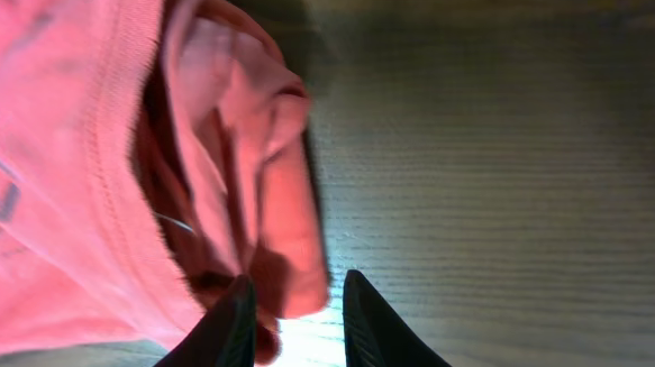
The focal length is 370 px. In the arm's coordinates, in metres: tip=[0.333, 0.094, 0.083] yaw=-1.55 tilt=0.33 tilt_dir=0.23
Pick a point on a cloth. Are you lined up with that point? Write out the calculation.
Cloth: at (64, 274)
Where the gripper would land: (309, 221)
Gap right in the image ≈ -0.135 m
Gap up in the image ≈ -0.035 m
Image right, in the arm's axes = (cos(yaw), sin(yaw)) = (cos(-1.55), sin(-1.55)) = (0.021, -1.000)
Image up, in the arm's axes = (-sin(yaw), cos(yaw)) = (1.000, 0.021)
Move = gap right * image right + gap up * image up = -0.135 * (0.021, -1.000) + (-0.035) * (1.000, 0.021) = (-0.038, 0.134) m
New position = tip + move = (0.333, 0.094) + (-0.038, 0.134) = (0.295, 0.228) m
Distance to move = sqrt((-0.038)^2 + 0.134^2) = 0.139 m
Lined up (within 0.02 m)? 0.139 >= 0.02, so no
